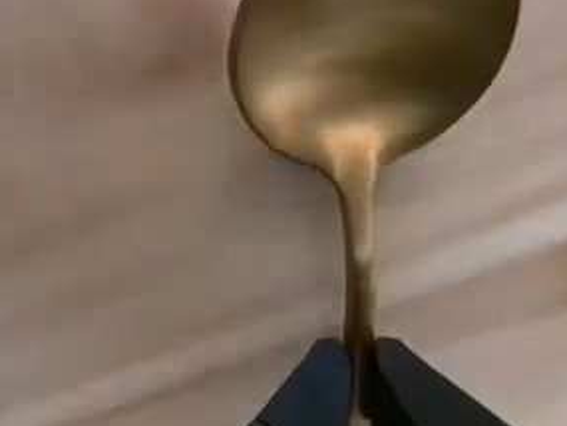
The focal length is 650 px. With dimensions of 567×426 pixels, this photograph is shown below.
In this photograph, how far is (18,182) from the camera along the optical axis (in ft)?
0.292

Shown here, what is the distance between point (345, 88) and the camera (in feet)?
0.310

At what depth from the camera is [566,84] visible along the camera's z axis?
0.111 metres

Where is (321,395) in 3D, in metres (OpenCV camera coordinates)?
(0.005, 0.023, 0.080)

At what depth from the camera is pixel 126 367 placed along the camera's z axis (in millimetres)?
100

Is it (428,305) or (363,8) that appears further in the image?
(428,305)

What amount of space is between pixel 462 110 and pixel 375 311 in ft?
0.111

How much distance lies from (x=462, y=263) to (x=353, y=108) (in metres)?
0.037

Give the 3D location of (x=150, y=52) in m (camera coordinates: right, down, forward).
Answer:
(-0.018, -0.022, 0.090)

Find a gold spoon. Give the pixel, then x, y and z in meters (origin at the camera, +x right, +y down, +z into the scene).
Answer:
(371, 32), at (0.013, -0.025, 0.093)

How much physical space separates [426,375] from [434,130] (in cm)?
3.7

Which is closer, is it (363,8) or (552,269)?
(363,8)

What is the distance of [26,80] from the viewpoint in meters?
0.086

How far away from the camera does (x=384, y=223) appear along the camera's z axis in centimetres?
10.7

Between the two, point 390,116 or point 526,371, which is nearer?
point 390,116

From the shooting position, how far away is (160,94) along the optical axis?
0.301 feet

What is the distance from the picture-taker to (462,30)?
9.6 cm

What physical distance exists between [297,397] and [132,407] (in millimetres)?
35
